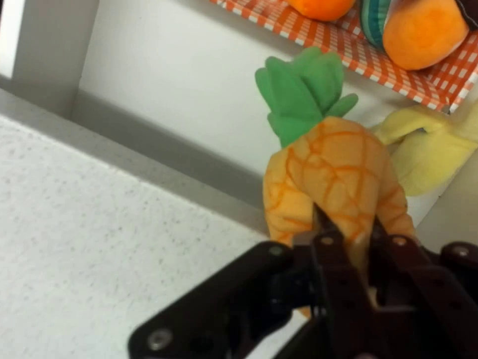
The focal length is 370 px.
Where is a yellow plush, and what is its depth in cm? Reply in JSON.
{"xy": [441, 141], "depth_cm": 28.7}
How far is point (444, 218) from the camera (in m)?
0.34
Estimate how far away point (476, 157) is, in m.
0.33
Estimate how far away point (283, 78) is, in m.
0.18
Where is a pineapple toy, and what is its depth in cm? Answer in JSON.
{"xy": [330, 171], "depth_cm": 14.8}
